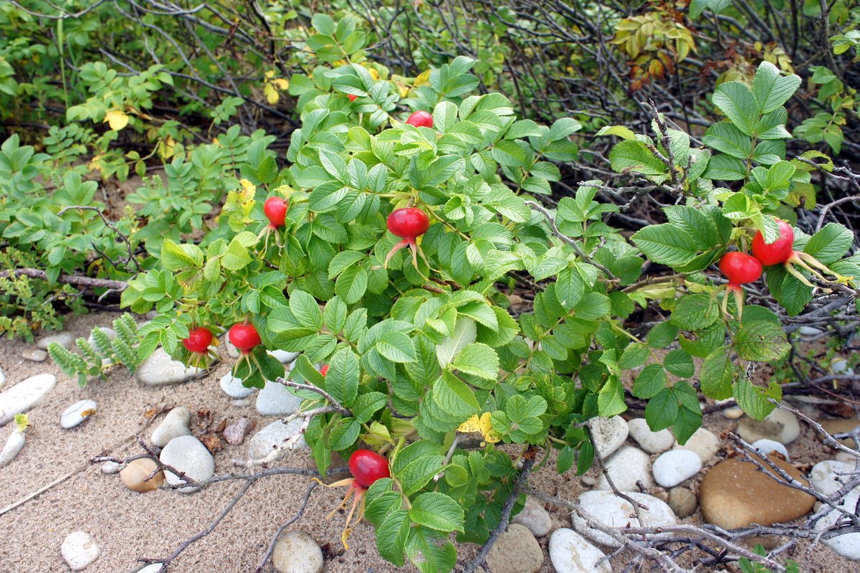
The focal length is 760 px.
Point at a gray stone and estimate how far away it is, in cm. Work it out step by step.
Pixel: (620, 513)
Edge pixels: (571, 517), (671, 511)
Size in pixels = sqrt((671 - 571)**2 + (517 - 511)**2) = 100 px
Physical size ~ 7.2 cm
Distance = focal length * physical size / size in pixels = 760 * 7.2 / 100 = 54.7 cm
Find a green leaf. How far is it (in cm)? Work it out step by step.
Pixel: (666, 244)
Edge pixels: (633, 235), (696, 252)
Size in pixels = sqrt((696 - 633)**2 + (252 - 235)**2) = 65 px
Physical size ~ 3.5 cm
Distance = focal length * physical size / size in pixels = 760 * 3.5 / 65 = 40.9 cm
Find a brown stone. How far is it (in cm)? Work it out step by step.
Pixel: (749, 495)
Edge pixels: (699, 493), (814, 499)
Size in pixels = sqrt((814 - 699)**2 + (499 - 493)**2) = 115 px
Physical size ~ 8.3 cm
Distance = focal length * physical size / size in pixels = 760 * 8.3 / 115 = 54.9 cm
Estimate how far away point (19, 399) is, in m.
0.634
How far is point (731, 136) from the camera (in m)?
0.441
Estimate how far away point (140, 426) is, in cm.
61.0
